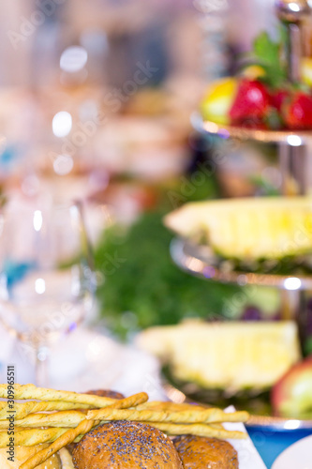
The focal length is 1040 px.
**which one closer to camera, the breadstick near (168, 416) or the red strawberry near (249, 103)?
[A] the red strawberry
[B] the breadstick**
B

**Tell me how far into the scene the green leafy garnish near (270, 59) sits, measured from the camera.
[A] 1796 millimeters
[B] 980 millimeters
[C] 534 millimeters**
B

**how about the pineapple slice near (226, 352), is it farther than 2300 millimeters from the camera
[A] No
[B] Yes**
A

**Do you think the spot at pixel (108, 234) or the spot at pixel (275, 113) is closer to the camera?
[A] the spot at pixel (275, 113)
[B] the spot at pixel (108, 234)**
A

